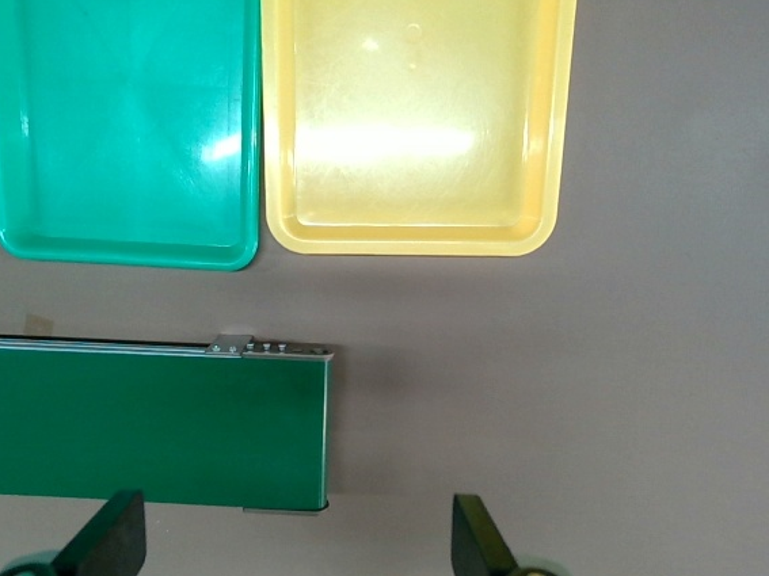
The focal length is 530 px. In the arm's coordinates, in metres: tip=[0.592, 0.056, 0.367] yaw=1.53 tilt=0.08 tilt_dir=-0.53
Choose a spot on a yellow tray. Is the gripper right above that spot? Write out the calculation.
Yellow tray: pixel (414, 102)
Spot straight below the gripper: (338, 306)
Gap right in the image ≈ 0.071 m
Gap up in the image ≈ 0.191 m
Image right, in the arm's axes = (cos(yaw), sin(yaw)) = (cos(1.53), sin(1.53)) = (0.041, 0.999)
Image up, in the arm's axes = (-sin(yaw), cos(yaw)) = (-0.999, 0.041)
Move = gap right * image right + gap up * image up = 0.071 * (0.041, 0.999) + 0.191 * (-0.999, 0.041) = (-0.188, 0.079) m
Target = tip + move = (0.592, 0.056) + (-0.188, 0.079) = (0.404, 0.135) m
Distance to move = sqrt((-0.188)^2 + 0.079^2) = 0.204 m
Lined up (within 0.02 m)? 0.204 >= 0.02, so no
